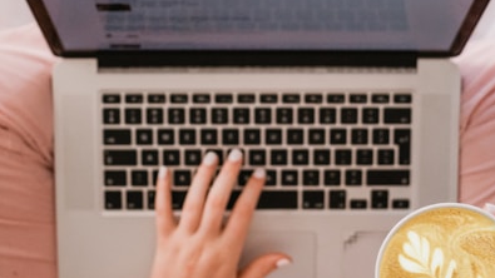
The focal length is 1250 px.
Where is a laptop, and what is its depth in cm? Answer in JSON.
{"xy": [256, 92], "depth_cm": 108.3}
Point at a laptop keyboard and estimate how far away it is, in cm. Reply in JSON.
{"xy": [268, 139], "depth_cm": 108.9}
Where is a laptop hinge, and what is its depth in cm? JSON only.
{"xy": [257, 60], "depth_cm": 108.9}
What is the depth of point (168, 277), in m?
1.081
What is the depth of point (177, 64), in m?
1.087
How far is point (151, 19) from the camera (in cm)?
105.0
